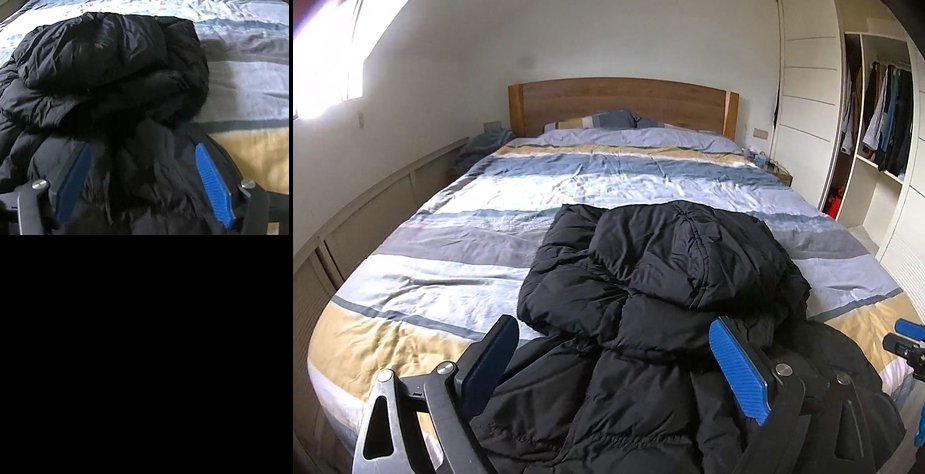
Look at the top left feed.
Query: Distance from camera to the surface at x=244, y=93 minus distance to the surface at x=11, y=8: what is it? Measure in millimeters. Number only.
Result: -1093
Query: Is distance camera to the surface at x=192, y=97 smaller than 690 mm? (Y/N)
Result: Y.
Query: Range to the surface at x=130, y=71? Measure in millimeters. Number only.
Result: 304
